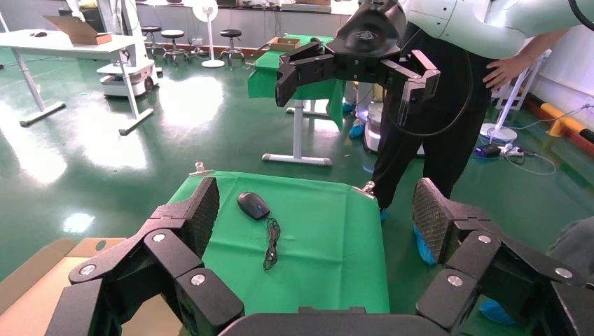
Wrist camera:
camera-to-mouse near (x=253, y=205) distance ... 0.8 metres
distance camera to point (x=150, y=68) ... 3.7 metres
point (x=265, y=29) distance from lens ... 4.7 metres
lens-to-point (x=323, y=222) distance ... 0.8 metres
